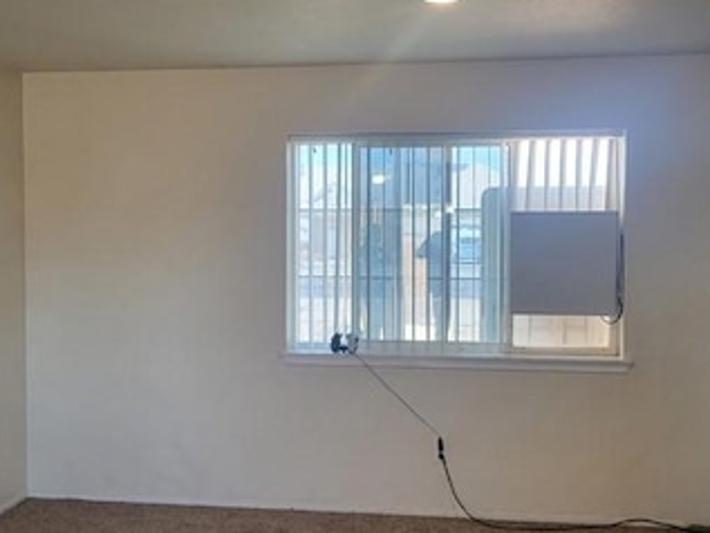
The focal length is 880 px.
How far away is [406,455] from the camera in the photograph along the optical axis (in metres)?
4.63

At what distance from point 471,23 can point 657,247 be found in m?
1.58

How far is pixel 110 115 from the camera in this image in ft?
15.3

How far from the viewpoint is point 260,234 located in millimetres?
4626

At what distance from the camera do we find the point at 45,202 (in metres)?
4.70

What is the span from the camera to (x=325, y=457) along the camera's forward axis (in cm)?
467

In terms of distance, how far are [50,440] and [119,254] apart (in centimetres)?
112

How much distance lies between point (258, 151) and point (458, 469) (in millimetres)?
1948

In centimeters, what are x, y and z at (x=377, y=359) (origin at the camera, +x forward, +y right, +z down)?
(460, 11, 48)

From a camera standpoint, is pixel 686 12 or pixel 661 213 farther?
pixel 661 213

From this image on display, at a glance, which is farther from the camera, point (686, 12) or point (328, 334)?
point (328, 334)

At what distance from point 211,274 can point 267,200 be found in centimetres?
50

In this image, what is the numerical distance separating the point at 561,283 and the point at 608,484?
1039 millimetres

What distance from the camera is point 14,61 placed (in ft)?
14.2

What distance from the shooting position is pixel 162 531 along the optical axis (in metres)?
4.25

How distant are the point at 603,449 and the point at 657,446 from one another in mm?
253

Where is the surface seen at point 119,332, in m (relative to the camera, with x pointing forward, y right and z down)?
(4.71, -1.29, 0.36)

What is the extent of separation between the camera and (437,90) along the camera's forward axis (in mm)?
4548

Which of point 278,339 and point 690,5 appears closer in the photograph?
point 690,5

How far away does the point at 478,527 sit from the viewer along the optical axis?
14.7ft

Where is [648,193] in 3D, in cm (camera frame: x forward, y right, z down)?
(449, 142, -35)
